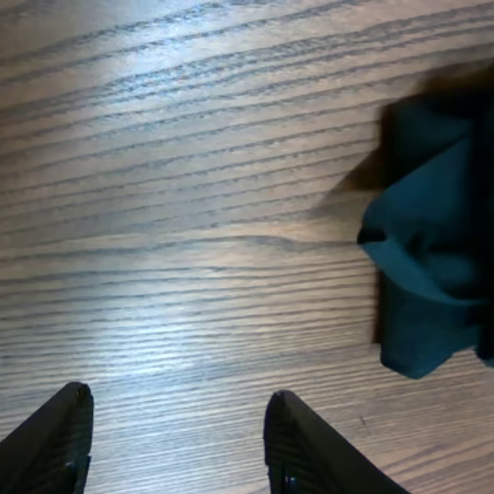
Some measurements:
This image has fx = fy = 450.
### Along the approach direction, how far is the black garment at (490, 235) past the fingertips? In mm, please. Roughly is fine. Format: JSON
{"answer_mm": 103}

### How far must I translate sideways so my jaws align with the black garment? In mm, please. Roughly is fine. Format: JSON Use signs: + is left.
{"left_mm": -133}

